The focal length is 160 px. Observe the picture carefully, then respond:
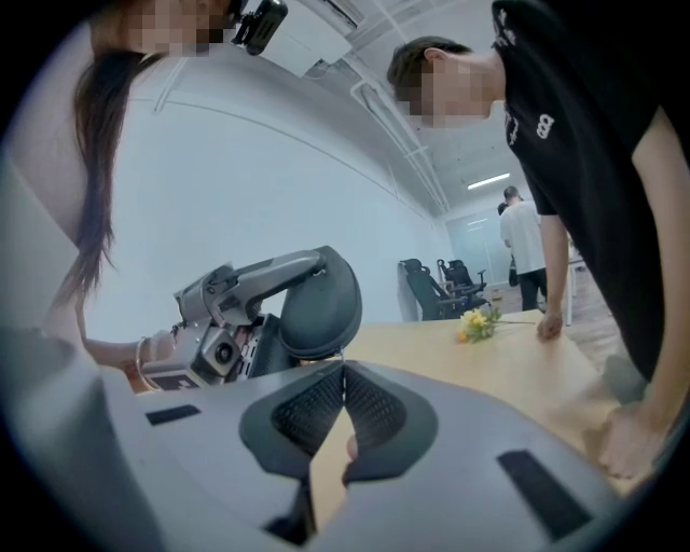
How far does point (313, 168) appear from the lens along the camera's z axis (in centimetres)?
104.3

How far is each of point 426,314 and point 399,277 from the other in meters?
0.48

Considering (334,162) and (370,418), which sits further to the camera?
(334,162)

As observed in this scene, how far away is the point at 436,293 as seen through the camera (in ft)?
5.33

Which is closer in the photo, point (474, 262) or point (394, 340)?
point (394, 340)

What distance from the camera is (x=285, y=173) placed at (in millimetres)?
858

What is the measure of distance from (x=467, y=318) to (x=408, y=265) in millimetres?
1261

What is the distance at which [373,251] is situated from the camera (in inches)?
56.31

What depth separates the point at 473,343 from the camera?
0.46 m

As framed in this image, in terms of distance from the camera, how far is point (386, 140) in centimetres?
213.7

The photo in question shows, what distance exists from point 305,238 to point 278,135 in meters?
0.78

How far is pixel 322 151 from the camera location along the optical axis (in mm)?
1151

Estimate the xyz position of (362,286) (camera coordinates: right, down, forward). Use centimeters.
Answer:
(12.6, 5.7, 122.1)

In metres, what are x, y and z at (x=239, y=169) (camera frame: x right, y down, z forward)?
(-0.538, -0.553, 0.648)

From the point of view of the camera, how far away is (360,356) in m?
0.62

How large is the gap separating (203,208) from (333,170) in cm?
104.4

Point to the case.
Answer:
[320, 302]

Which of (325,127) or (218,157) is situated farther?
(325,127)
